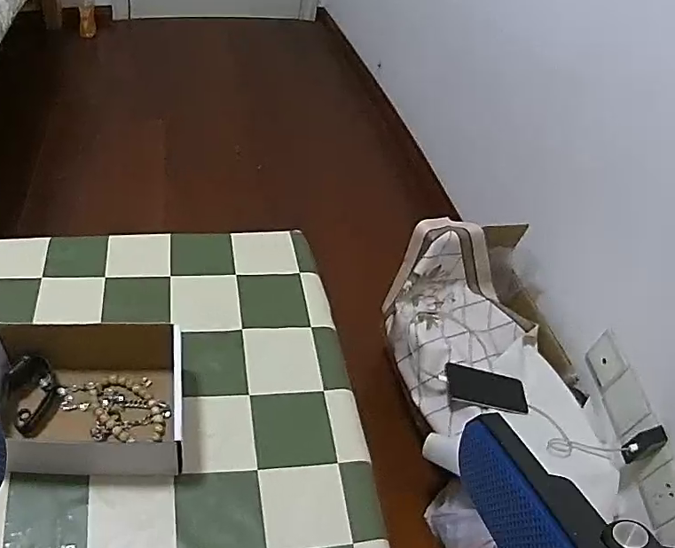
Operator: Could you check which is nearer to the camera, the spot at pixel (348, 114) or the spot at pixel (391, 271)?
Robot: the spot at pixel (391, 271)
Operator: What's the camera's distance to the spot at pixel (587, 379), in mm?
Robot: 897 millimetres
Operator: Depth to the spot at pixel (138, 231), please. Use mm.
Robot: 1217 millimetres
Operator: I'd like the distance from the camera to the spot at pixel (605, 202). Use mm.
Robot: 858 millimetres
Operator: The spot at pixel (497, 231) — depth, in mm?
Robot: 962 millimetres
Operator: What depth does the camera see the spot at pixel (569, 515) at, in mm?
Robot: 82 millimetres
